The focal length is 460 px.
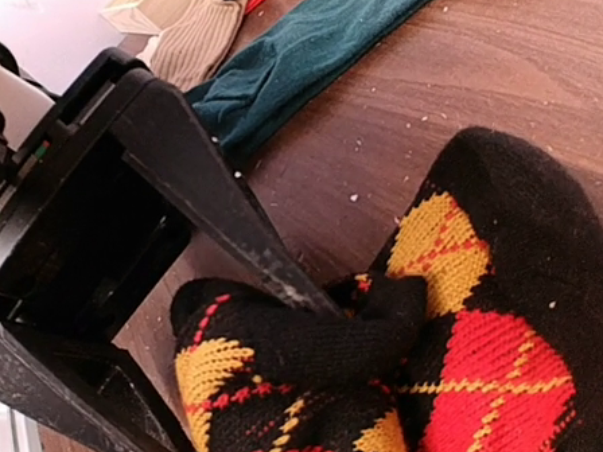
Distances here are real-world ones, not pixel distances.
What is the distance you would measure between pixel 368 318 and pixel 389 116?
99 mm

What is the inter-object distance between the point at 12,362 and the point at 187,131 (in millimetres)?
72

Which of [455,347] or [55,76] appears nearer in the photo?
[455,347]

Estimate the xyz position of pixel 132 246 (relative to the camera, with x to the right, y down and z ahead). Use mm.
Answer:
(-53, 6, 137)

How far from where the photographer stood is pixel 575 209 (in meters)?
0.089

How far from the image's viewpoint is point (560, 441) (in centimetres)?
7.1

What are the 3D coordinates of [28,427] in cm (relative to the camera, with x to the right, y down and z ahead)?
(-15.8, 11.6, 21.5)

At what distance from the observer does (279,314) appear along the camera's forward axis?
0.095 metres

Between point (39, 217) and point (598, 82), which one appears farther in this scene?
point (598, 82)

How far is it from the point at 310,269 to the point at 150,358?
83 millimetres

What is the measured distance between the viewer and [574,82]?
0.134 meters

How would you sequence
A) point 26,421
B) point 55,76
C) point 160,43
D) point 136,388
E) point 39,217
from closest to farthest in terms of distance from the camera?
point 39,217 < point 136,388 < point 26,421 < point 160,43 < point 55,76

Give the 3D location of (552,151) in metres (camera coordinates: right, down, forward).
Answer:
(0.078, -0.024, 0.127)

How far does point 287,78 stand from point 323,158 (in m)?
0.048

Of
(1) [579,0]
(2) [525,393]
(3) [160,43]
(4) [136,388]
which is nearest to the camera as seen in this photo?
(2) [525,393]

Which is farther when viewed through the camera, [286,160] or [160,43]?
[160,43]

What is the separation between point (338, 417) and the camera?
0.088 metres

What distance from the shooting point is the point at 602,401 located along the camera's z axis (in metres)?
0.079

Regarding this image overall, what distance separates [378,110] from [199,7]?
25.9 cm

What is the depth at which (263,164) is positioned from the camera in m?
0.209

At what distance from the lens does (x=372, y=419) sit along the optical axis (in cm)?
8.9

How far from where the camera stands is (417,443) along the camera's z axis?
0.090 metres

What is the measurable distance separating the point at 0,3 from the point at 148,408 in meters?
0.666
